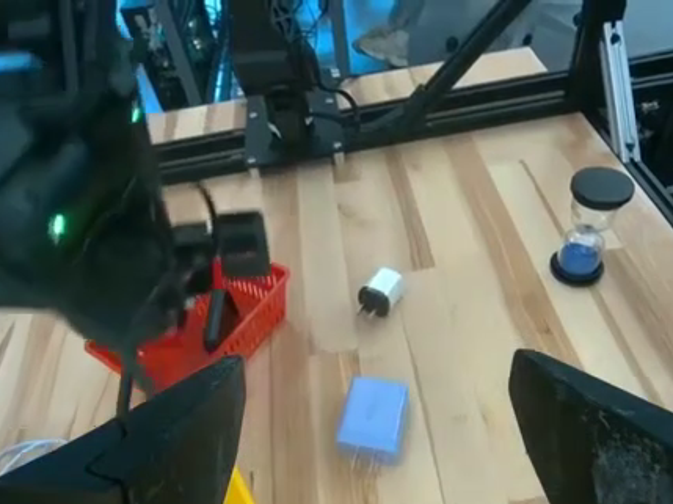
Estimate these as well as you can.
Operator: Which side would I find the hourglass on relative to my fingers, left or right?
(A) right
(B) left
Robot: A
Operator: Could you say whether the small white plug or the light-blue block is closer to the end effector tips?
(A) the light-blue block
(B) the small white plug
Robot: A
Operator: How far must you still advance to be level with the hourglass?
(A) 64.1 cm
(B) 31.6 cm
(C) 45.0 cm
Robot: B
